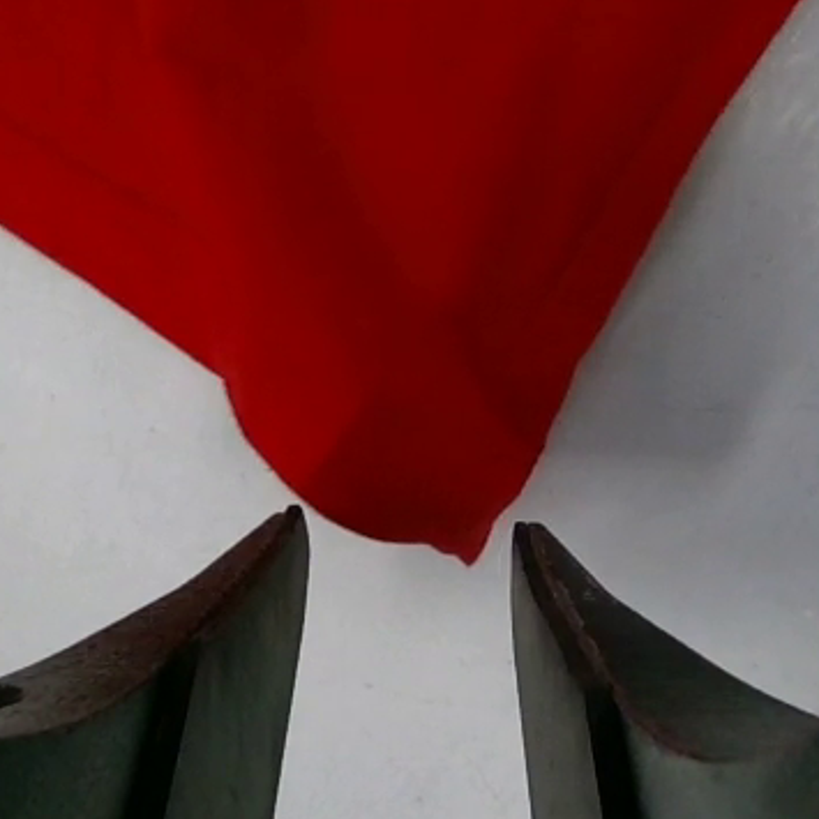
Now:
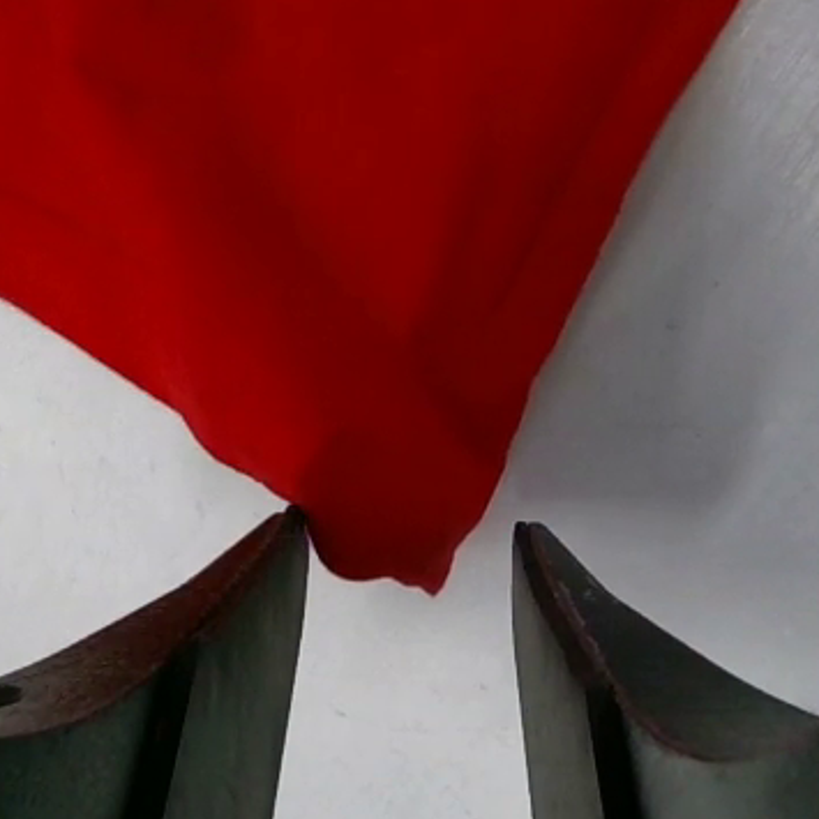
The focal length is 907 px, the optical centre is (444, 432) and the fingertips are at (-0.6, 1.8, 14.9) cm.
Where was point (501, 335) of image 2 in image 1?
[549, 318]
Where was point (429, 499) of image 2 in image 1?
[470, 473]
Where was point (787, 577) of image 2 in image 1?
[806, 560]
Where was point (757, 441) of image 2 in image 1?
[785, 426]
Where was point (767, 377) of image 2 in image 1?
[799, 365]
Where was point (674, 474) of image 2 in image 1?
[704, 455]
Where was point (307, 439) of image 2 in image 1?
[347, 418]
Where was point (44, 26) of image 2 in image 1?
[129, 9]
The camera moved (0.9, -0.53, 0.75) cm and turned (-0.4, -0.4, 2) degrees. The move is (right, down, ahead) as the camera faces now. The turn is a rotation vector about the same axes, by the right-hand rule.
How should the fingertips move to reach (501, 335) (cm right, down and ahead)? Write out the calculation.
Same point in image 1: (549, 318)
Lens distortion: small
Without the rotation = (549, 318) rotated by (0.4, 0.4, -2) degrees = (551, 308)
Disparity in x = 551 - 501 = 50 px
Pixels from centre = 551 - 444 = 107 px
Depth = (focal length * move right - pixels from centre * move ahead) / disparity = (907 * 0.9 - 107 * 0.75) / 50 = (816.3 - 80.25) / 50 = 736.05 / 50 = 14.7 cm
Right of the camera = (x - centre x) * depth / focal length = (501 - 444) * 14.7 / 907 = 0.9 cm
Down from the camera = (y - centre y) * depth / focal length = (335 - 432) * 14.7 / 907 = -1.6 cm
Offset = (right, down, depth) - fingertips = (0.9, -1.6, 14.7) - (-0.6, 1.8, 14.9) = (1.5, -3.4, -0.2) cm
Between the fingers? no
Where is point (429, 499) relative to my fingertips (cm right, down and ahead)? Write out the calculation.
Same point in image 1: (470, 473)
Lens distortion: small
Without the rotation = (470, 473) rotated by (0.4, 0.4, -2) degrees = (478, 466)
Disparity in x = 478 - 429 = 49 px
Pixels from centre = 478 - 444 = 34 px
Depth = (focal length * move right - pixels from centre * move ahead) / disparity = (907 * 0.9 - 34 * 0.75) / 49 = (816.3 - 25.5) / 49 = 790.8 / 49 = 16.1 cm
Right of the camera = (x - centre x) * depth / focal length = (429 - 444) * 16.1 / 907 = -0.3 cm
Down from the camera = (y - centre y) * depth / focal length = (499 - 432) * 16.1 / 907 = 1.2 cm
Offset = (right, down, depth) - fingertips = (-0.3, 1.2, 16.1) - (-0.6, 1.8, 14.9) = (0.3, -0.6, 1.2) cm
Between the fingers? maybe
